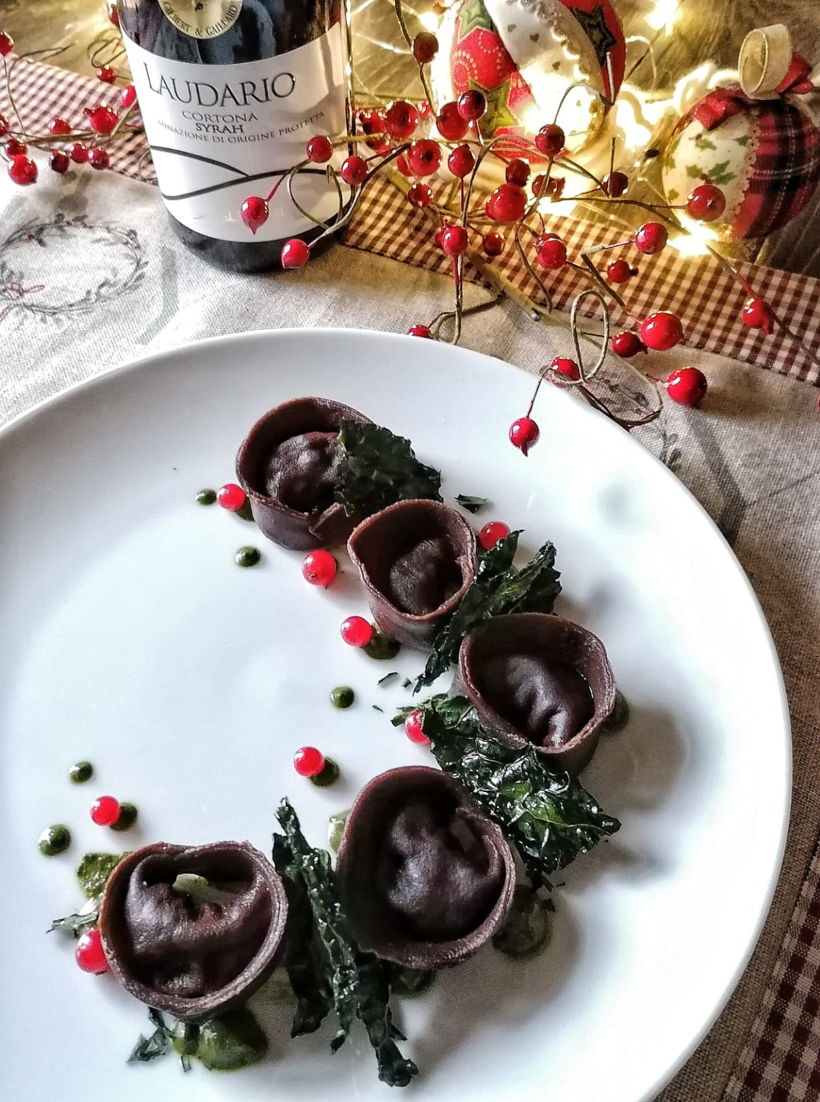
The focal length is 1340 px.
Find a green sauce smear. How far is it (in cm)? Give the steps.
Position in the image: (224, 1041)
Edges: (172, 1043), (267, 1039)
Apparent span = sqrt((267 - 172)^2 + (1043 - 1039)^2) = 95 px
True span ≈ 2.5 cm
Distance from the camera = focal length * true span / apparent span = 1340 * 2.5 / 95 = 35.3 cm
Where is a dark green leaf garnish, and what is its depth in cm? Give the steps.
Position in the image: (331, 954)
Edges: (280, 804), (388, 1085)
Apparent span = sqrt((388 - 280)^2 + (1085 - 804)^2) = 301 px
True span ≈ 7.9 cm
Distance from the camera = focal length * true span / apparent span = 1340 * 7.9 / 301 = 35.2 cm
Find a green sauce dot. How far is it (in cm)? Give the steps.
Position in the image: (526, 925)
Edges: (513, 956), (535, 894)
Apparent span = sqrt((535 - 513)^2 + (956 - 894)^2) = 66 px
True span ≈ 1.8 cm
Distance from the camera = focal length * true span / apparent span = 1340 * 1.8 / 66 = 36.5 cm
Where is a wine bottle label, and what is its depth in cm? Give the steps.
Position in the image: (242, 136)
Edges: (146, 136), (344, 129)
Apparent span = sqrt((344 - 146)^2 + (136 - 129)^2) = 198 px
True span ≈ 7.2 cm
Distance from the camera = focal length * true span / apparent span = 1340 * 7.2 / 198 = 48.7 cm
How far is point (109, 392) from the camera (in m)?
0.482
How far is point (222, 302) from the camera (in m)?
0.556
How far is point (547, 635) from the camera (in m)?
0.403
